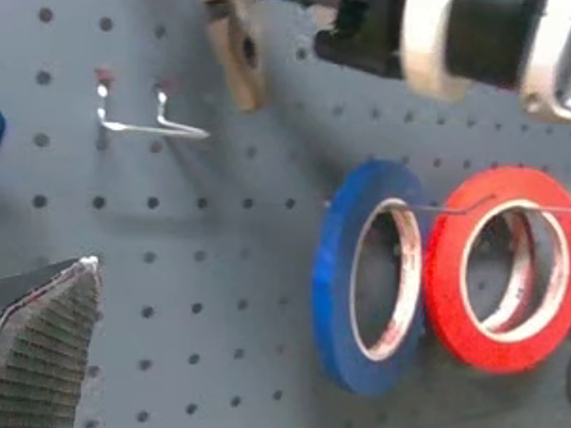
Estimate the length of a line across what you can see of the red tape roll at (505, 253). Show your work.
Actual span ≈ 12.3 cm
Edges: (505, 168), (505, 372)
Span in the image = 372 − 168 = 204 px
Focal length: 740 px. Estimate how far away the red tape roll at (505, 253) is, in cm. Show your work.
Distance = focal length × actual span ÷ span in the image = 740 × 12.3 ÷ 204 = 44.6 cm
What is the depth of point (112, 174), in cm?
31.3
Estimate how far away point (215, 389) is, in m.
0.361
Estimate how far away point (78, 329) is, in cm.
10.0
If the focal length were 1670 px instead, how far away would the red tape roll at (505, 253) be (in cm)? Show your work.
Distance = focal length × actual span ÷ span in the image = 1670 × 12.3 ÷ 204 = 100.7 cm
